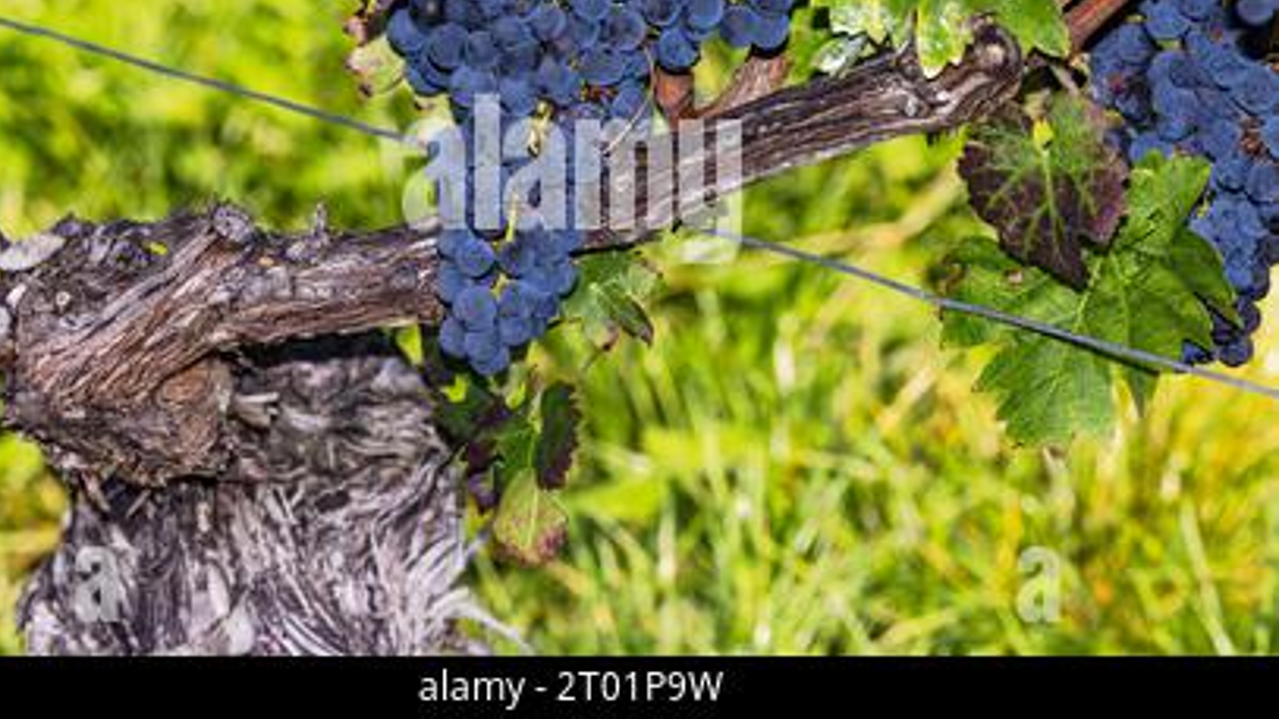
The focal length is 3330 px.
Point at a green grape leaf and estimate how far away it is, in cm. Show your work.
Pixel: (1104, 309)
Edges: (988, 390), (1208, 174)
Size in pixels = √((1208 - 988)² + (390 - 174)²) = 308 px
Physical size ≈ 9.8 cm
Depth = focal length · physical size / size in pixels = 3330 · 9.8 / 308 = 106.0 cm
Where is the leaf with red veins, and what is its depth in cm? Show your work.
Pixel: (1048, 186)
Edges: (1004, 114), (1085, 284)
Size in pixels = √((1085 - 1004)² + (284 - 114)²) = 188 px
Physical size ≈ 5.9 cm
Depth = focal length · physical size / size in pixels = 3330 · 5.9 / 188 = 104.5 cm
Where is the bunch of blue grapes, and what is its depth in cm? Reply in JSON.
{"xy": [564, 58], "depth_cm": 101.0}
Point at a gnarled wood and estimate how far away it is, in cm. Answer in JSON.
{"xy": [246, 281], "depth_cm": 108.5}
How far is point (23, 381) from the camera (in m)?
1.11
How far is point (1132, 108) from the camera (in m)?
1.06
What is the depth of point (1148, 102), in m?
1.06
